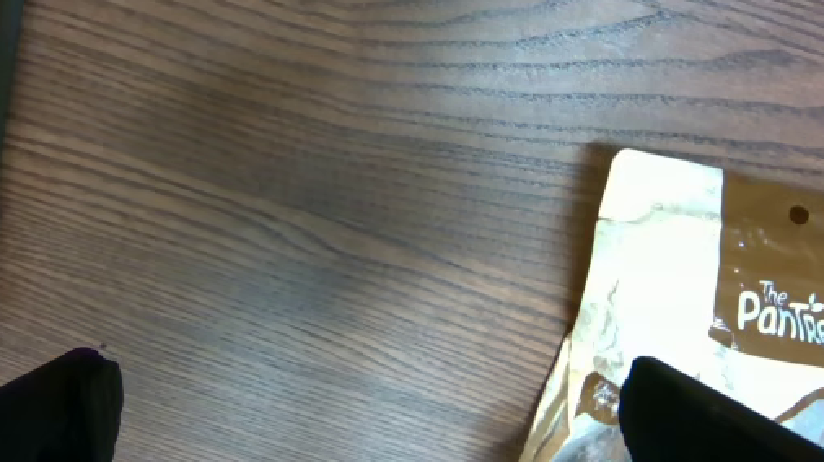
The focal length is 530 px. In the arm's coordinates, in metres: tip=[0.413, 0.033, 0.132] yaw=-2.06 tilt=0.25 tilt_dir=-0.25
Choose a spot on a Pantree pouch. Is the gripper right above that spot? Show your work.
Pantree pouch: at (730, 290)
Going straight down, the gripper lands at: (383, 203)
Error right in the image ≈ 0.128 m
Error up in the image ≈ -0.020 m
Image right, in the arm's axes = (cos(yaw), sin(yaw)) = (cos(-2.06), sin(-2.06)) = (-0.470, -0.883)
Image up, in the arm's axes = (-sin(yaw), cos(yaw)) = (0.883, -0.470)
Move = error right × image right + error up × image up = 0.128 × (-0.470, -0.883) + (-0.020) × (0.883, -0.470) = (-0.078, -0.104) m
Target = tip + move = (0.413, 0.033) + (-0.078, -0.104) = (0.335, -0.071) m
Length of the move = √((-0.078)² + (-0.104)²) = 0.130 m
Lined up (within 0.02 m)? 0.130 ≥ 0.02, so no
